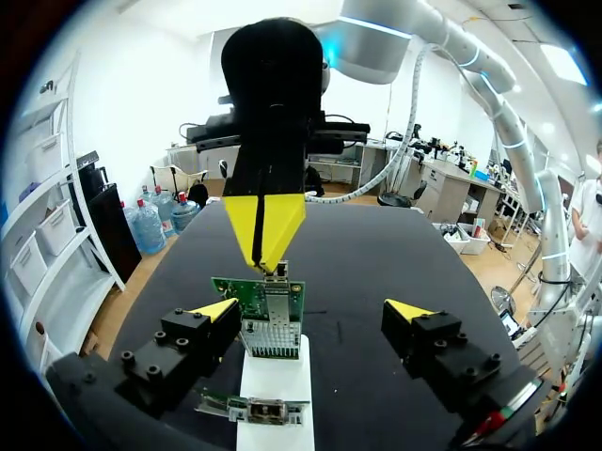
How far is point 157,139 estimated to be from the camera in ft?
5.605

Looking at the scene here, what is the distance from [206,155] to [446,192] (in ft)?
10.541

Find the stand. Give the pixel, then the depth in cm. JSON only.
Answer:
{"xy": [273, 380], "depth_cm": 17.7}

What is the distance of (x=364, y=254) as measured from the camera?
0.397 m

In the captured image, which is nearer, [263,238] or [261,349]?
[263,238]

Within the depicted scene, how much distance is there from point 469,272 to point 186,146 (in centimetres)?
274.1

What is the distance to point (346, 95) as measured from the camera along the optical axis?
223.4 centimetres

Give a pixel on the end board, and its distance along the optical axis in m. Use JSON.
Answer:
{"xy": [259, 299], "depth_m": 0.133}

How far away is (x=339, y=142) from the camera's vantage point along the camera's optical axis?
0.145 meters

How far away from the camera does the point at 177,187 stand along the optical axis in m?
1.610

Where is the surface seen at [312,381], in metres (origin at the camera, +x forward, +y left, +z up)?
(0.184, -0.003, -0.179)

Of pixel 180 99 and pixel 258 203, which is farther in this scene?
pixel 180 99

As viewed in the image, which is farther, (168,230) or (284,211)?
(168,230)

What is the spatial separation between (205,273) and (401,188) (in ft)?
7.774

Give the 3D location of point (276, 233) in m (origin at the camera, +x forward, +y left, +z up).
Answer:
(0.097, 0.017, -0.002)

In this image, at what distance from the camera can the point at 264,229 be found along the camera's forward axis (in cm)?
9.6

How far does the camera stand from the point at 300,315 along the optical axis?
14.3 centimetres

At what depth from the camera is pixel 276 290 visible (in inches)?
4.98

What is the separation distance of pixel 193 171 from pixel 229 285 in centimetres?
330.1
